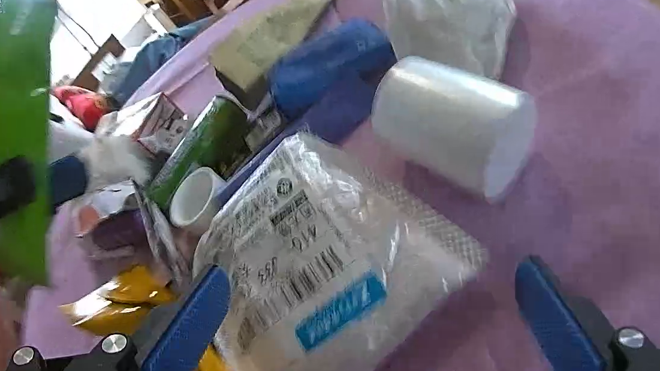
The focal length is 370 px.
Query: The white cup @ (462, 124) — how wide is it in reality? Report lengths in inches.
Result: About 1.4 in
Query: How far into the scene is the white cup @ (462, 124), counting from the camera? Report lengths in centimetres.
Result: About 11.3 cm
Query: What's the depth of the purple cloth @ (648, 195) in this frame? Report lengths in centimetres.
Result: About 9.7 cm
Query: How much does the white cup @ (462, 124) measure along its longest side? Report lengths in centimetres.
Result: About 5.8 cm
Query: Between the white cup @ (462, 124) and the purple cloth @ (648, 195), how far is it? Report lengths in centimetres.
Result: About 6.9 cm
